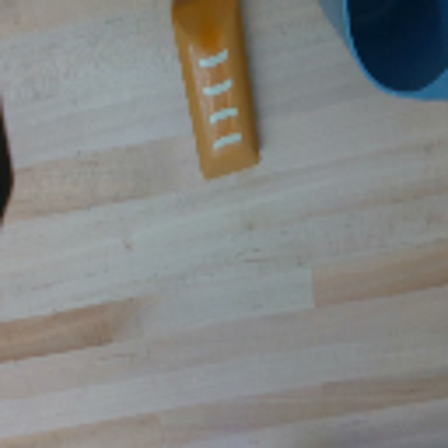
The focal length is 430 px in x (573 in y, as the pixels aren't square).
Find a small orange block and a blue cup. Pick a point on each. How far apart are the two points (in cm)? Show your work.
Small orange block: at (208, 33), depth ~ 29.6 cm
Blue cup: at (400, 47), depth ~ 26.9 cm
Gap in the image plane ~ 12.1 cm
Depth gap = 29.6 - 26.9 = 2.7 cm
Total distance = sqrt(gap in the image plane**2 + depth gap**2) = sqrt(12.1**2 + 2.7**2) = 12.4 cm
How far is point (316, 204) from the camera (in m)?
0.372
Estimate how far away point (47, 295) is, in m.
0.405
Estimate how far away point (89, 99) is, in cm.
33.9
